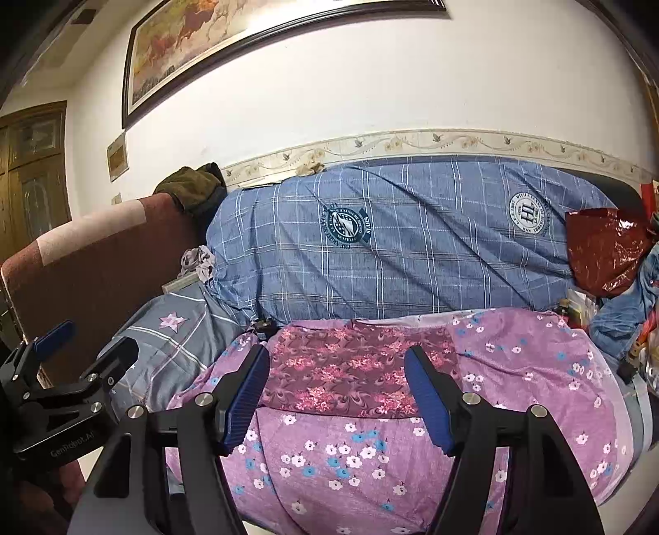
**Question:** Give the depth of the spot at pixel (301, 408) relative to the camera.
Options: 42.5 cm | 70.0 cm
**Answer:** 42.5 cm

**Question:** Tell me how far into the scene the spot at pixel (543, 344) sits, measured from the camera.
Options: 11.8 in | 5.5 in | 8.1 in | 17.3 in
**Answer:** 17.3 in

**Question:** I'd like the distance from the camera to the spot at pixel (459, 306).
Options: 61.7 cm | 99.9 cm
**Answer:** 61.7 cm

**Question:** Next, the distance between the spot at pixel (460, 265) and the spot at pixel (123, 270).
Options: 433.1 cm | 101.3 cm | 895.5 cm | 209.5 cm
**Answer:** 101.3 cm

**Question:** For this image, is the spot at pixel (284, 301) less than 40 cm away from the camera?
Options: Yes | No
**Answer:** No

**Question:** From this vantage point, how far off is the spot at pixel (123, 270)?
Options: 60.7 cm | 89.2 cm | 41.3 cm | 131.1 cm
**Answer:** 60.7 cm

